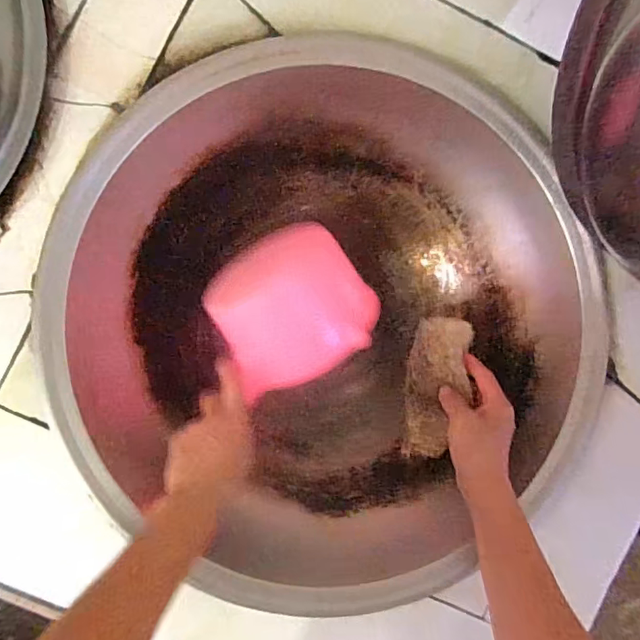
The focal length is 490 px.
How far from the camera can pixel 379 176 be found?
1.940 feet

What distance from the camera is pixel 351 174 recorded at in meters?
0.592

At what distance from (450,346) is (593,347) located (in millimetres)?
142

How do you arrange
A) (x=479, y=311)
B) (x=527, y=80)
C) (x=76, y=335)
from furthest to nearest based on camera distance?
(x=479, y=311), (x=527, y=80), (x=76, y=335)

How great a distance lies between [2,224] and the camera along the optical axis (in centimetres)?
45.5

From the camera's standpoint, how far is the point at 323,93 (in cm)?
53.2

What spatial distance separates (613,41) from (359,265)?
371 millimetres

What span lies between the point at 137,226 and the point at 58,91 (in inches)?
5.37

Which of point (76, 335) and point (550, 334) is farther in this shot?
point (550, 334)

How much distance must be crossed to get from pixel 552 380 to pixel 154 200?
1.509 ft

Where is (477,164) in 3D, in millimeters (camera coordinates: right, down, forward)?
(174, -171, 543)

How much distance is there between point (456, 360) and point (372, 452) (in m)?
0.161

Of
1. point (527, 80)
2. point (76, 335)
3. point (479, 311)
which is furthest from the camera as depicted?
point (479, 311)

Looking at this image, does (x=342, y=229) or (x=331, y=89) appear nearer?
(x=331, y=89)

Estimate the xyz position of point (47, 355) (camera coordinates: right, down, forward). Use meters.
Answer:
(-0.242, 0.031, 0.439)

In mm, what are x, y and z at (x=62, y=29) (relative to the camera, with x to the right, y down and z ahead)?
(-236, -266, 452)

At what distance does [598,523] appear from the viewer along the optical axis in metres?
0.517

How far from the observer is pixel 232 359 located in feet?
1.676

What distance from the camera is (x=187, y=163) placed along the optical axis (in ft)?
1.685

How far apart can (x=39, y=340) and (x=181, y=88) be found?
0.263m

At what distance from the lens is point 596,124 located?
35.5 cm

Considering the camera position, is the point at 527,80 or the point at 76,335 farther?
the point at 527,80

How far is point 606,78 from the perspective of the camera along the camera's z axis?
33.0 cm
